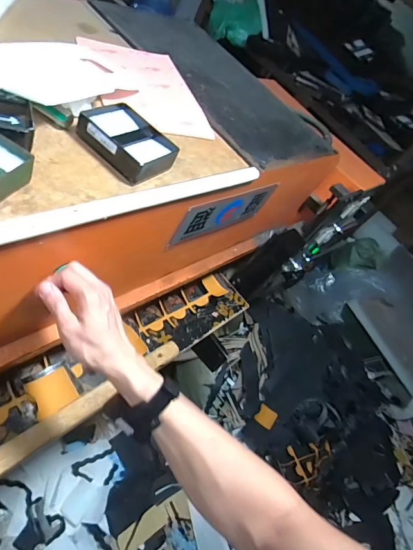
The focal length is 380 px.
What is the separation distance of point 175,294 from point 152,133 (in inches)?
18.57

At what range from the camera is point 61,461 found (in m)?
1.405

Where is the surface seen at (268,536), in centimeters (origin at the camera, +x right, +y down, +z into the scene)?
(6.3, 26.7, 39.2)

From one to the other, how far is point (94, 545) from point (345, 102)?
212.4 cm

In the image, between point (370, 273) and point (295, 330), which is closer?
point (295, 330)

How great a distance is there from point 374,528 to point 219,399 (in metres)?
0.837

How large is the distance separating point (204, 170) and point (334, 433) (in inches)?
54.99

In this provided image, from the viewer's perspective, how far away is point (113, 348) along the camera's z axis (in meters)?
0.435

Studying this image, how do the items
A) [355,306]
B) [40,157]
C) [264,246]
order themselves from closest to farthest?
1. [40,157]
2. [264,246]
3. [355,306]

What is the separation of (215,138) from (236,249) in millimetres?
330

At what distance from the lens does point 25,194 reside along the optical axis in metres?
0.394

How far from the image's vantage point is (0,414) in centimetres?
59.4

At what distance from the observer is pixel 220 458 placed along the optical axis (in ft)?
1.385

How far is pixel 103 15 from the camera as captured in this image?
2.544 ft

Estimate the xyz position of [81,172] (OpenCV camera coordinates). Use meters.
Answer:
(-0.153, -0.126, 0.452)

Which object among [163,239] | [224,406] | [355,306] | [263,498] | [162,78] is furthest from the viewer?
[355,306]

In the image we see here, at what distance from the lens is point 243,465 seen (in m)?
0.422

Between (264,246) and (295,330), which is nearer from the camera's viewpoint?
(264,246)

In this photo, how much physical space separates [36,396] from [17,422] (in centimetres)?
4.9

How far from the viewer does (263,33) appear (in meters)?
1.973

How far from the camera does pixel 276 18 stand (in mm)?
2001

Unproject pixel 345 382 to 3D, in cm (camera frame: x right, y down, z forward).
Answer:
(61.7, 47.8, 173.1)
